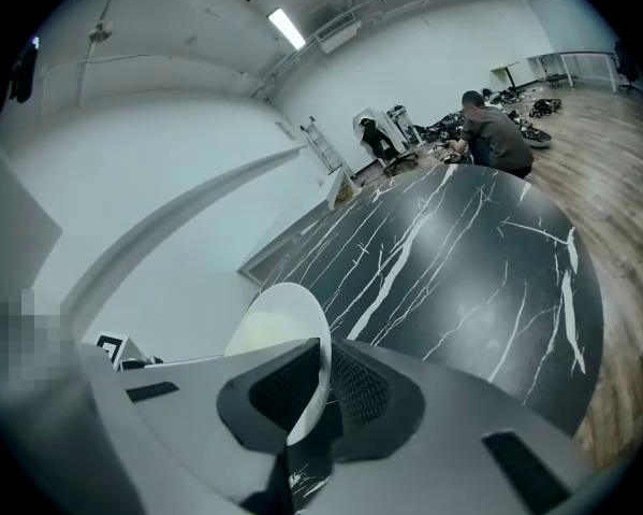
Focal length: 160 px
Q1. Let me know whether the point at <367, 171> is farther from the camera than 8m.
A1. No.

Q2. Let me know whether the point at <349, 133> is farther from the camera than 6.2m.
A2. No.

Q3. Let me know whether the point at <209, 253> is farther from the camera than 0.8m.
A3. Yes.

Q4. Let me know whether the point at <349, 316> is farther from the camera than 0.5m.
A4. No.

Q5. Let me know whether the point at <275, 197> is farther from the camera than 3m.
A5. No.

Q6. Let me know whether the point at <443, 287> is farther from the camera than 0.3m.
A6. No.

